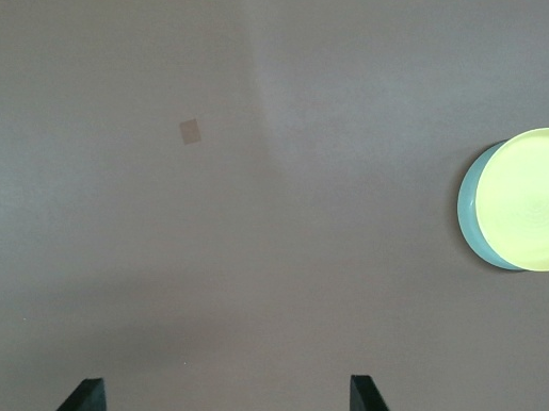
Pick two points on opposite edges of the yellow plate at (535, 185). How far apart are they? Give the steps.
Physical size ~ 18.3 cm
Edges: (534, 130), (534, 269)
Size in pixels = 269 - 130 = 139 px
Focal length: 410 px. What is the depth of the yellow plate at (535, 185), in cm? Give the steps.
Distance = focal length * physical size / size in pixels = 410 * 18.3 / 139 = 54.0 cm
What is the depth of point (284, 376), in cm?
57.8
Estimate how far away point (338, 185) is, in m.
0.556
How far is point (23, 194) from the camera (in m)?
0.550
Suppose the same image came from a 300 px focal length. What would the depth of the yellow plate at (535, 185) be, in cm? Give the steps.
Distance = focal length * physical size / size in pixels = 300 * 18.3 / 139 = 39.5 cm
